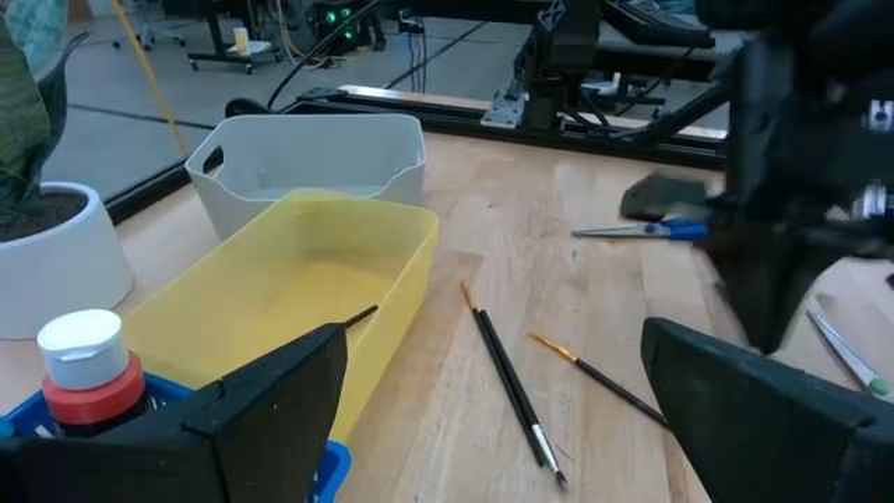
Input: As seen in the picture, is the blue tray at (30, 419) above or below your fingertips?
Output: Below.
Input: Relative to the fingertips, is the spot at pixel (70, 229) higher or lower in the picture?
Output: Higher.
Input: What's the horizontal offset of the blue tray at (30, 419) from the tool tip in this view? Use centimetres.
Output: 19.5 cm left.
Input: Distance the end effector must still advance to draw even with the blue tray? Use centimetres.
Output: 6.4 cm.
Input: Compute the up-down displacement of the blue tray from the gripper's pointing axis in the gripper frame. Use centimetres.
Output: 7.9 cm down.
